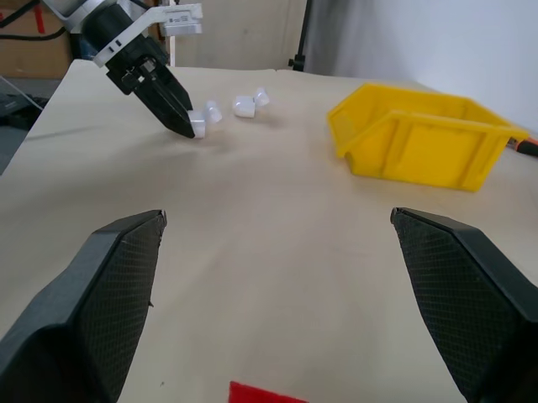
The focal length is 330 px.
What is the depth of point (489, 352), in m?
0.061
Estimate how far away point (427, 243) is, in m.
0.083
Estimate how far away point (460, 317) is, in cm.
6.9
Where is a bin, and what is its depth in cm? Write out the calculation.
Location: (434, 138)
Edge pixels: (328, 123), (503, 149)
Apparent size = √((503 - 328)² + (149 - 123)²) = 177 px
Real size ≈ 19.9 cm
Distance = focal length · real size / apparent size = 330 · 19.9 / 177 = 37.1 cm
